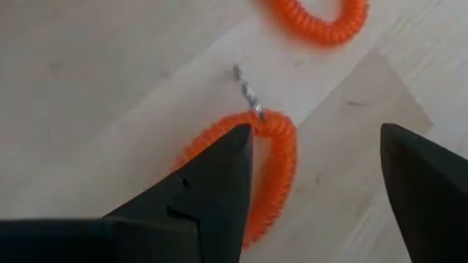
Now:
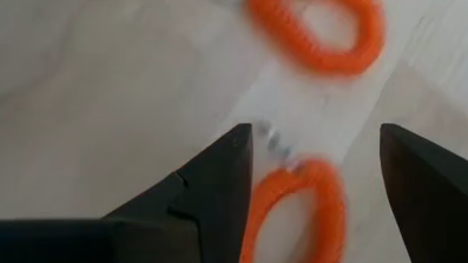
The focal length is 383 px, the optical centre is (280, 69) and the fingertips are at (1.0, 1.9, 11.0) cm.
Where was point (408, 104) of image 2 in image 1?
[374, 88]
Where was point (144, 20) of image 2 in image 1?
out of view
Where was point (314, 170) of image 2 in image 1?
[275, 124]
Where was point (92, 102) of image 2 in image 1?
[72, 10]
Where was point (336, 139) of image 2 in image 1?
[301, 101]
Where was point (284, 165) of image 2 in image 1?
[250, 111]
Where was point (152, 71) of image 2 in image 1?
out of view
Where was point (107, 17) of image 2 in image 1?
out of view
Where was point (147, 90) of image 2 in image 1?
[129, 12]
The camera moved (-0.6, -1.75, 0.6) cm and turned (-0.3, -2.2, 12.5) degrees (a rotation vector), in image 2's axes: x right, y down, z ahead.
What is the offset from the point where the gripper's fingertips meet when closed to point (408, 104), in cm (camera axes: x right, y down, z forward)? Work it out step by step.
In image 1: (374, 88)
Lens distortion: small
With the camera's turn undone = (374, 88) rotated by (0.3, 2.2, -12.5) degrees = (391, 64)
Shift in y = 64 - 104 = -40 px
Pixels from centre = 64 - 69 = -5 px
Depth = (focal length * move down - pixels from centre * move ahead) / shift = (383 * (-1.75) - (-5) * 0.6) / (-40) = (-670.25 - (-3)) / (-40) = -667.25 / (-40) = 16.7 cm
Right of the camera = (x - centre x) * depth / focal length = (408 - 280) * 16.7 / 383 = 5.6 cm
Down from the camera = (y - centre y) * depth / focal length = (104 - 69) * 16.7 / 383 = 1.5 cm
From the fingertips = (right, down, depth) - fingertips = (5.6, 1.5, 16.7) - (1.0, 1.9, 11.0) = (4.6, -0.4, 5.7) cm
Between the fingers? no
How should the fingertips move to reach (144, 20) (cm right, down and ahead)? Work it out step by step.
In image 1: out of view, so can't triangulate
Depth by eye: about 13.3 cm
Right of the camera = (x - centre x) * depth / focal length = (144 - 280) * 13.3 / 383 = -4.7 cm
Down from the camera = (y - centre y) * depth / focal length = (20 - 69) * 13.3 / 383 = -1.7 cm
From the fingertips = (right, down, depth) - fingertips = (-4.7, -1.7, 13.3) - (1.0, 1.9, 11.0) = (-5.7, -3.6, 2.3) cm
Between the fingers? no
